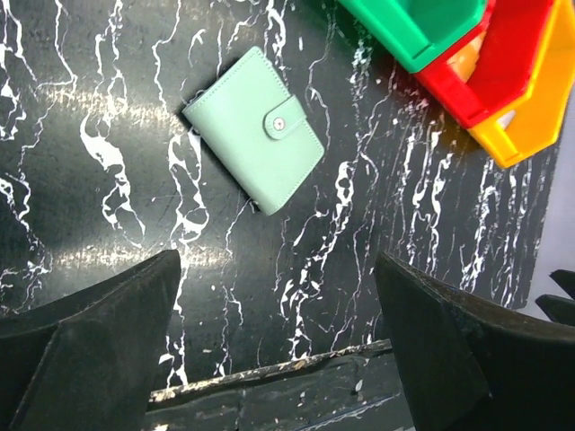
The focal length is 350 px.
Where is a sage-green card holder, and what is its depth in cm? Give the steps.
Position in the image: (252, 123)
Edges: (219, 79), (302, 181)
Size in the image = √((302 − 219)² + (181 − 79)²) = 132 px
Actual size ≈ 10.3 cm
Distance from the camera = focal length × actual size / size in the image = 350 × 10.3 / 132 = 27.3 cm
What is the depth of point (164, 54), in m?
0.233
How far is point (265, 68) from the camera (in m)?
0.259
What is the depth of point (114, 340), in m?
0.090
